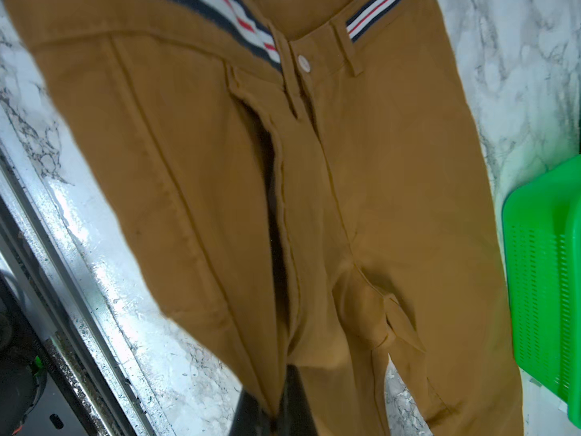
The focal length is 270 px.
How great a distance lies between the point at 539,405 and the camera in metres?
0.56

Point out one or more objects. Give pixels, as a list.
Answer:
- striped waistband (253, 22)

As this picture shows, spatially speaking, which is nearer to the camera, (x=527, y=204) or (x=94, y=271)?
(x=94, y=271)

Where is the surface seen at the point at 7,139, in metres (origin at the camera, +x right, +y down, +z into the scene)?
(-0.227, -0.059, 0.197)

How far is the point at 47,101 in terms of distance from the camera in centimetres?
19.9

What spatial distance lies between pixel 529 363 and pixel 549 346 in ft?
0.22

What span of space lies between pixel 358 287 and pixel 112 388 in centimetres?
28.5

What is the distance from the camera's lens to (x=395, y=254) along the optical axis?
0.35m

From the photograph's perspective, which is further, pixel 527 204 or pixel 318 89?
pixel 527 204

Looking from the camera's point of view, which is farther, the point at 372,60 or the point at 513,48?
the point at 513,48

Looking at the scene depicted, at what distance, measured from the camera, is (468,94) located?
366 millimetres

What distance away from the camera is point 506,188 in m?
0.42

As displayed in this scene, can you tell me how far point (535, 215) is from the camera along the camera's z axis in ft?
1.25

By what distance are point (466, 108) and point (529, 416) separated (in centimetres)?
57.8

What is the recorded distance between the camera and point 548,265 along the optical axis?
38.1cm

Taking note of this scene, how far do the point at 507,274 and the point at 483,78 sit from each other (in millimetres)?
277

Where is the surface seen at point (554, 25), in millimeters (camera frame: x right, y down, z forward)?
(358, -247, 411)

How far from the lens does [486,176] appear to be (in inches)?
15.54
